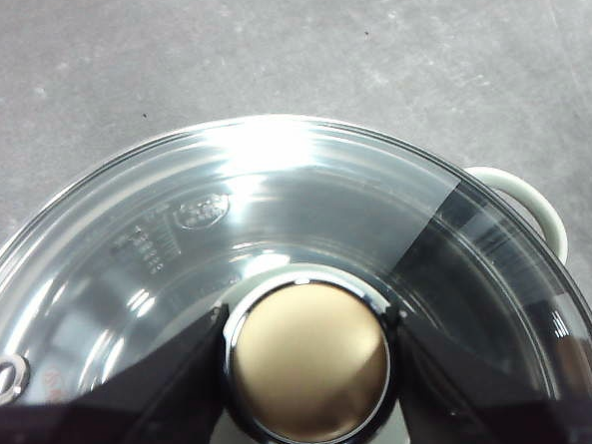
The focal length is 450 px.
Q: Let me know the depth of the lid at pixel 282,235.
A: Approx. 0.228 m.
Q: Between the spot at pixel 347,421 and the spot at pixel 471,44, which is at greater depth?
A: The spot at pixel 471,44.
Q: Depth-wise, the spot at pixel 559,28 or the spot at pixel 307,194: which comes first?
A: The spot at pixel 307,194.
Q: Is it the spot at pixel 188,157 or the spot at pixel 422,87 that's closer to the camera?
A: The spot at pixel 188,157.
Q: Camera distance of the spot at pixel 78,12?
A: Approx. 0.438 m.
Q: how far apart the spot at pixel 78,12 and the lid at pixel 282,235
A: Approx. 0.355 m.
